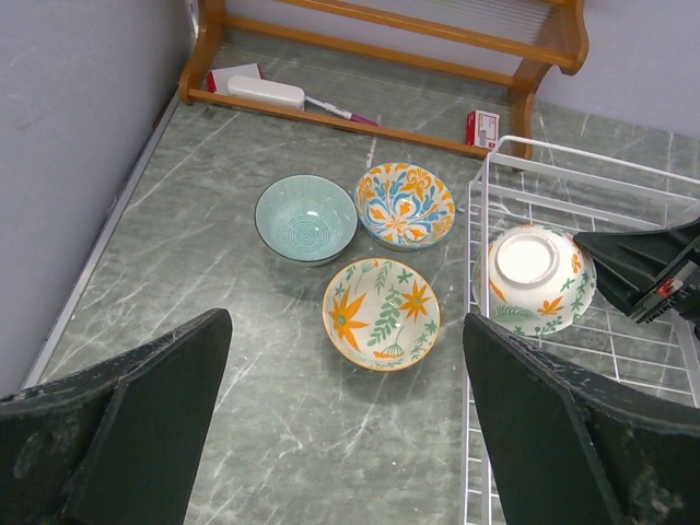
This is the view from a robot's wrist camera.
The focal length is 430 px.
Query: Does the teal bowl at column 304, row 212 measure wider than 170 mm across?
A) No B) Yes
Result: A)
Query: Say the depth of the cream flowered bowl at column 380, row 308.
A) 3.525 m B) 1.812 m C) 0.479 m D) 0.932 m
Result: C)
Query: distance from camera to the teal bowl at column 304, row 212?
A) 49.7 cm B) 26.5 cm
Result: A)
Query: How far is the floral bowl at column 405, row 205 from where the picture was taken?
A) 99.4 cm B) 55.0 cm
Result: B)
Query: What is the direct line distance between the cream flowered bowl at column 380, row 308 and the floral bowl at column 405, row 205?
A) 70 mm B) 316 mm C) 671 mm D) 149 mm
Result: D)
